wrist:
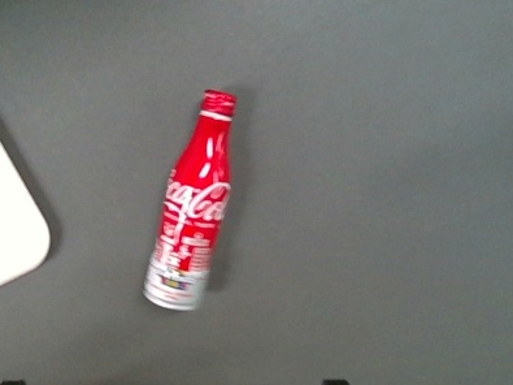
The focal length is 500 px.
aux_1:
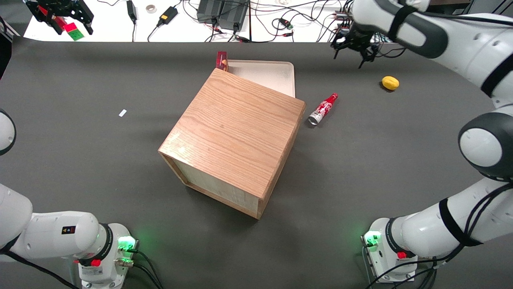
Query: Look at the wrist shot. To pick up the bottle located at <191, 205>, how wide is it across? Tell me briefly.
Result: Approximately 5 centimetres.
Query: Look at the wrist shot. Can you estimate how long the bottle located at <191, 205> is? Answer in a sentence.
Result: I'd put the bottle located at <191, 205> at 19 centimetres.
